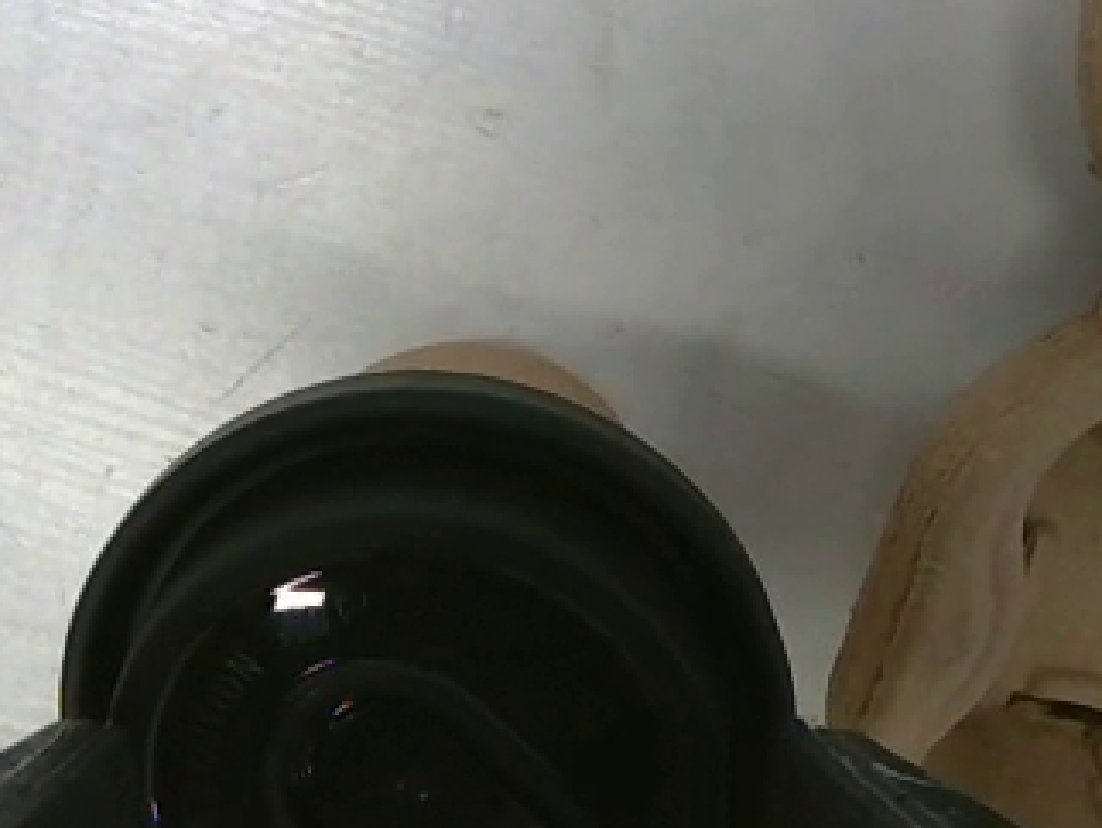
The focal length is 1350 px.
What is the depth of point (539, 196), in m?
0.231
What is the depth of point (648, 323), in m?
0.238
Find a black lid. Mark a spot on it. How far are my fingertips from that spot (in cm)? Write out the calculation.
Where the fingertips would meet: at (428, 688), depth ≈ 14.9 cm
Black lid: at (436, 651), depth ≈ 14.4 cm
Forward = object depth - fingertip depth = 14.4 - 14.9 = -0.5 cm
Right of the fingertips ≈ 0.1 cm
Down from the fingertips ≈ -0.5 cm
Distance = √(forward² + right² + down²) = √((-0.5)² + 0.1² + (-0.5)²) = 0.7 cm
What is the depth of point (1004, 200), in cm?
22.8
